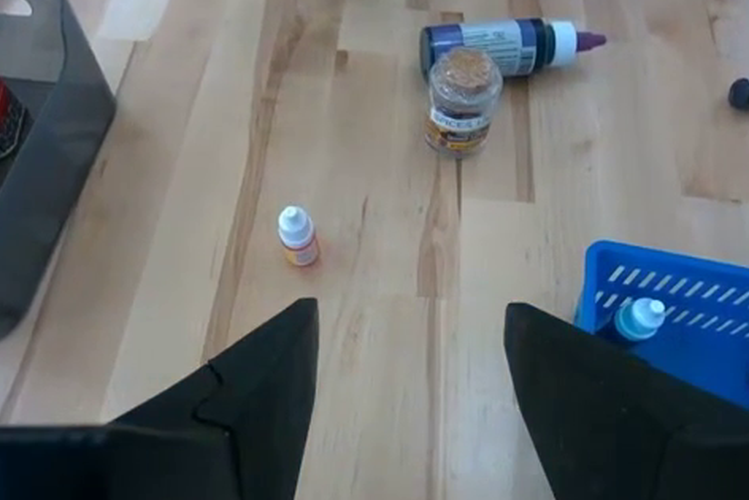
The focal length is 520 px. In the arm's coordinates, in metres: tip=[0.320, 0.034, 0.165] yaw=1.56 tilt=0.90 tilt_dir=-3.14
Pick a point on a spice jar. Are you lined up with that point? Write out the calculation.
Spice jar: pixel (465, 78)
Going straight down, the gripper lands at: (396, 445)
Gap right in the image: about 0.040 m
Gap up in the image: about 0.171 m
Image right, in the arm's axes = (cos(yaw), sin(yaw)) = (cos(1.56), sin(1.56)) = (0.011, 1.000)
Image up, in the arm's axes = (-sin(yaw), cos(yaw)) = (-1.000, 0.011)
Move = gap right * image right + gap up * image up = 0.040 * (0.011, 1.000) + 0.171 * (-1.000, 0.011) = (-0.171, 0.042) m
Goal = tip + move = (0.320, 0.034) + (-0.171, 0.042) = (0.149, 0.076) m
Distance to move = sqrt((-0.171)^2 + 0.042^2) = 0.176 m
Lined up (within 0.02 m)? 0.176 >= 0.02, so no
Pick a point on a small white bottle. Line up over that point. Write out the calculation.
Small white bottle: pixel (638, 319)
Going straight down, the gripper lands at: (396, 445)
Gap right in the image: about 0.107 m
Gap up in the image: about 0.044 m
Image right, in the arm's axes = (cos(yaw), sin(yaw)) = (cos(1.56), sin(1.56)) = (0.011, 1.000)
Image up, in the arm's axes = (-sin(yaw), cos(yaw)) = (-1.000, 0.011)
Move = gap right * image right + gap up * image up = 0.107 * (0.011, 1.000) + 0.044 * (-1.000, 0.011) = (-0.043, 0.107) m
Goal = tip + move = (0.320, 0.034) + (-0.043, 0.107) = (0.277, 0.141) m
Distance to move = sqrt((-0.043)^2 + 0.107^2) = 0.115 m
Lined up to begin with (within 0.02 m)? 0.115 >= 0.02, so no
